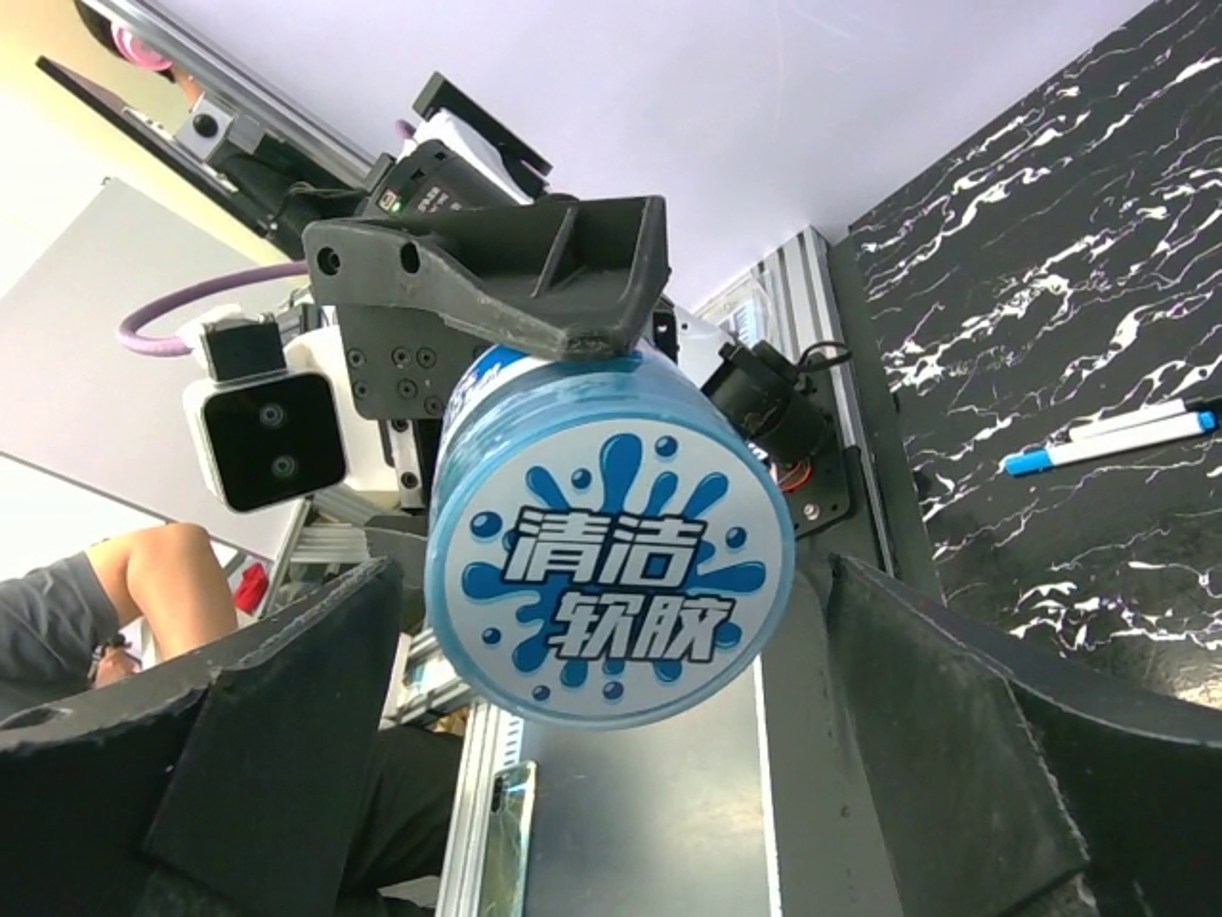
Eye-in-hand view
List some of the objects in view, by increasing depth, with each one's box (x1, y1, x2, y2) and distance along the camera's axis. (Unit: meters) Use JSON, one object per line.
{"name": "blue and white marker", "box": [1004, 411, 1218, 476], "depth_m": 0.453}
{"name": "smartphone", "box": [477, 762, 537, 917], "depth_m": 0.759}

